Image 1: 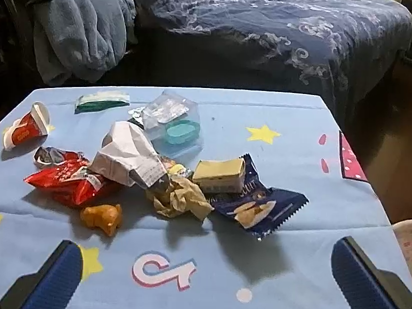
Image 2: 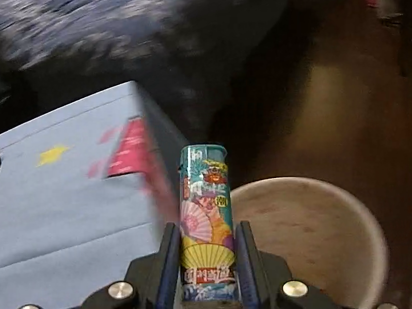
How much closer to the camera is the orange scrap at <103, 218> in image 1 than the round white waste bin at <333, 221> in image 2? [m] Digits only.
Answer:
0.099
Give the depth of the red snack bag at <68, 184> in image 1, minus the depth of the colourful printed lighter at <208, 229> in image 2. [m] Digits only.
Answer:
0.178
